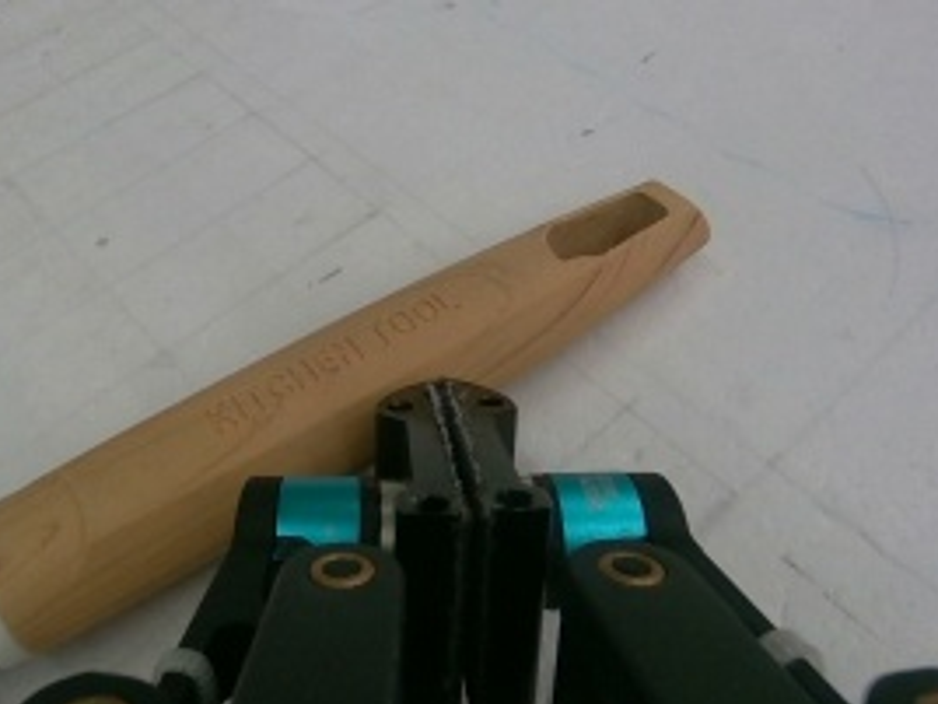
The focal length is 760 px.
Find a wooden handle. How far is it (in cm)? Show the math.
Position in the image: (117, 523)
Edge pixels: (306, 338), (369, 451)
Apparent size = sqrt((369 - 306)^2 + (451 - 338)^2) = 129 px
Real size ≈ 1.7 cm
Distance = focal length * real size / apparent size = 760 * 1.7 / 129 = 10.0 cm
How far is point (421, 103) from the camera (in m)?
0.156
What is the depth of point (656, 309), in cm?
12.6
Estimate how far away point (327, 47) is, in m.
0.168
